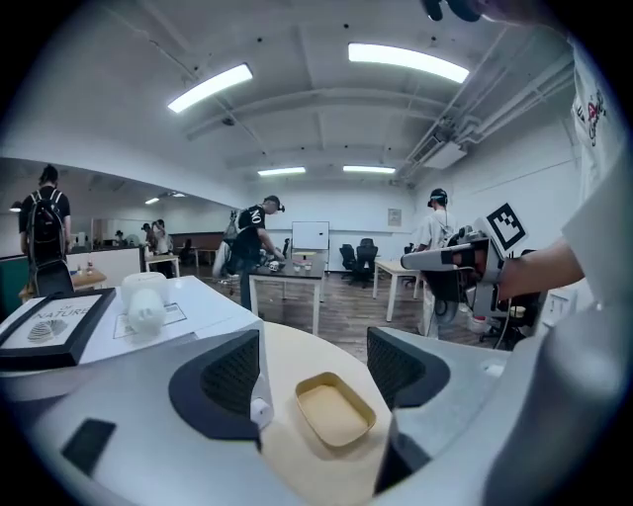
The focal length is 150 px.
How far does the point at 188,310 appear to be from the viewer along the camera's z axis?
174 mm

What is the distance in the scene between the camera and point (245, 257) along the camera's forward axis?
1.646 meters

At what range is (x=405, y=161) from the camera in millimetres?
3150

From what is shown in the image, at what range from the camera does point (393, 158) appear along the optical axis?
334.1 cm

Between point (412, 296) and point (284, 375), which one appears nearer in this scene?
point (284, 375)

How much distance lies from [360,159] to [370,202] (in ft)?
5.154

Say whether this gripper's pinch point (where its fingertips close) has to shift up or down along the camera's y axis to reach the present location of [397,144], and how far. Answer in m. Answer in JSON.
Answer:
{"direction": "up", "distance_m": 2.775}

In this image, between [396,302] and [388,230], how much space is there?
2.943 meters

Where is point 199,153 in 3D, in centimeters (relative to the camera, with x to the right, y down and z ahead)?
(-290.8, -254.1, 274.0)

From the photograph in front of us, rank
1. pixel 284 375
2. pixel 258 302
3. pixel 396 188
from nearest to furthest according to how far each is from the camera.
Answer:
pixel 284 375, pixel 258 302, pixel 396 188

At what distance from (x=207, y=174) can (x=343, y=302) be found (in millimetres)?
4581

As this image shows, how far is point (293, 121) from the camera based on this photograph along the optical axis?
2479 mm

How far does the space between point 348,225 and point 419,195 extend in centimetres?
264.0

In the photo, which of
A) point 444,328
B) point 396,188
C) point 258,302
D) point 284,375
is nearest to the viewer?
point 284,375

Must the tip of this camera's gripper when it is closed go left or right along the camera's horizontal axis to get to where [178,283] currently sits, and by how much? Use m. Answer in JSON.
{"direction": "left", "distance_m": 0.337}

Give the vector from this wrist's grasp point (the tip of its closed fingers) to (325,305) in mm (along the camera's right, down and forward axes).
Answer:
(164, 850, 2487)

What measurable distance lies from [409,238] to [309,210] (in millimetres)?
3660

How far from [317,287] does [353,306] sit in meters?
1.350

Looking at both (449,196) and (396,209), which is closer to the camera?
(449,196)

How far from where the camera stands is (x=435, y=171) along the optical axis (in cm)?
320.2

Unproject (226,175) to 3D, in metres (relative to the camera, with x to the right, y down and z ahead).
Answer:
(-2.749, -2.476, 3.910)

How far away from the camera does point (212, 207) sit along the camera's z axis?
16.256ft

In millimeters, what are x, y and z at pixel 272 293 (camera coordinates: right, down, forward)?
(-950, 819, 3138)

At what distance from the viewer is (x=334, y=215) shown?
4.948m

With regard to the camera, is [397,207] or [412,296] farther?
[397,207]

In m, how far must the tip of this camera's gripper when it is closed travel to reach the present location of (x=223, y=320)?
0.145

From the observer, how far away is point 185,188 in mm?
2622
